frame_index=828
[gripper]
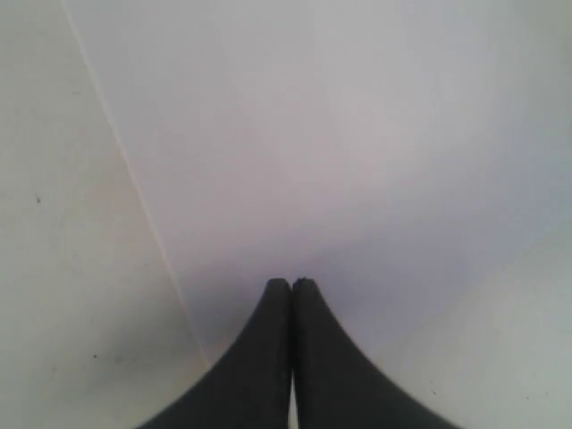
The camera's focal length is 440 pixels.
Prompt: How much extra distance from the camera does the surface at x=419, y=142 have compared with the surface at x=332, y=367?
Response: approximately 0.086 m

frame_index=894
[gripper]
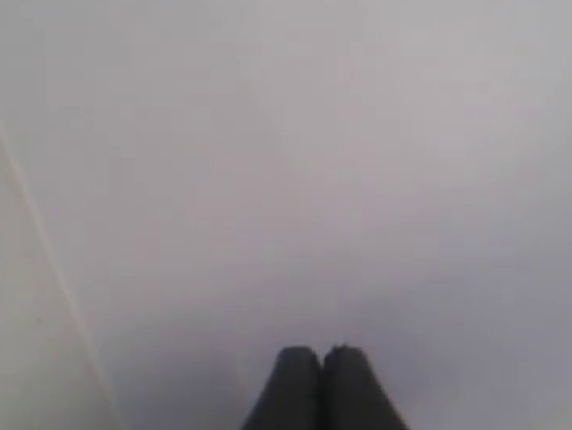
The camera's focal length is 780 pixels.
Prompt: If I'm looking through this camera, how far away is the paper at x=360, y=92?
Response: approximately 0.141 m

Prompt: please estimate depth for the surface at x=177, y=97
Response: approximately 0.125 m

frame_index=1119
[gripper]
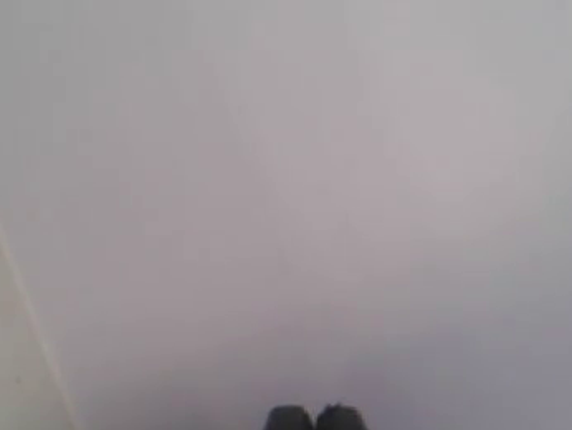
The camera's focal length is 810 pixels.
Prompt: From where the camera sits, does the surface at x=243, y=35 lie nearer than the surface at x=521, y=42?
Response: yes

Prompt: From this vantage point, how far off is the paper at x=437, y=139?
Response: approximately 0.151 m

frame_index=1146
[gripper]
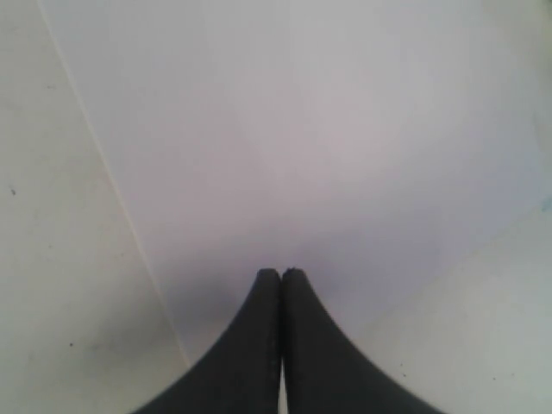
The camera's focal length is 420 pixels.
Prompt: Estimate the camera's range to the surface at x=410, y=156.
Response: approximately 0.167 m

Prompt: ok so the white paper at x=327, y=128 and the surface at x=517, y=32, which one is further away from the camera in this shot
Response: the surface at x=517, y=32

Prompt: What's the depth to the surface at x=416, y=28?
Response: approximately 0.173 m

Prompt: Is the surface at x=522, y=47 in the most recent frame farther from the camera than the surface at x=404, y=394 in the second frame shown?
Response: yes

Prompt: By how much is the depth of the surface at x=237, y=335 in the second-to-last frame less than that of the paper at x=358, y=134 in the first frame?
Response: 0.021 m

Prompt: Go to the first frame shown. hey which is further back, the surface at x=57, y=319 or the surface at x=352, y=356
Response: the surface at x=57, y=319

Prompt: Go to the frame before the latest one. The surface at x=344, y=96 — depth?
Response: approximately 0.143 m

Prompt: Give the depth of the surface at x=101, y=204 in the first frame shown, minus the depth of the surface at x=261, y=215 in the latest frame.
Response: -0.023 m

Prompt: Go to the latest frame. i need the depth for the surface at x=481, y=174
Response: approximately 0.186 m

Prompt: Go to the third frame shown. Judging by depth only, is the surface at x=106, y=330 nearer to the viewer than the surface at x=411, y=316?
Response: yes

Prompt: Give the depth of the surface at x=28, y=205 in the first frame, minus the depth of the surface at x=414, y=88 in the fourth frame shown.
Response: -0.068 m

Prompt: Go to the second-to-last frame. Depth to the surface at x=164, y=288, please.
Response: approximately 0.123 m

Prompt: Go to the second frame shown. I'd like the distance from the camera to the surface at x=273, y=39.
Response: approximately 0.134 m

